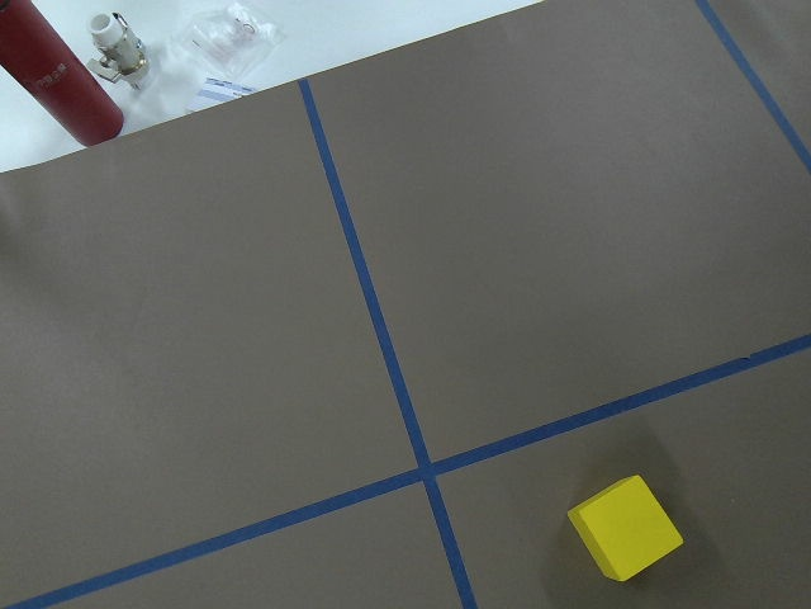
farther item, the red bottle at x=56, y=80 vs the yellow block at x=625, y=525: The red bottle
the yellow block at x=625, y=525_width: 6.3 cm
